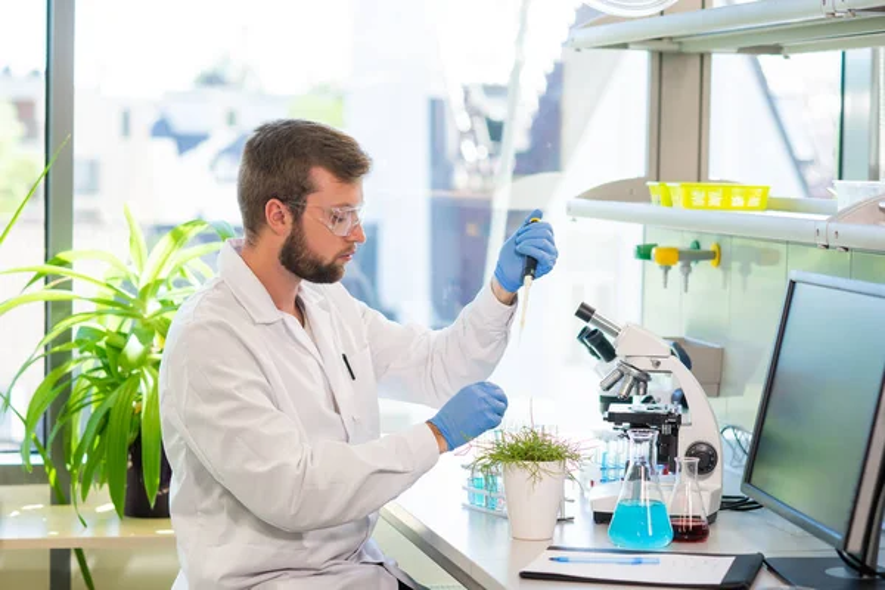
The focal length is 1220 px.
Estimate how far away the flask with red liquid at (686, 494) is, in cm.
210.0
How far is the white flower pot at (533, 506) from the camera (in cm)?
205.9
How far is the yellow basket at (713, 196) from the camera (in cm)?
252.3
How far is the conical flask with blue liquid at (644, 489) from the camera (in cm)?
201.2
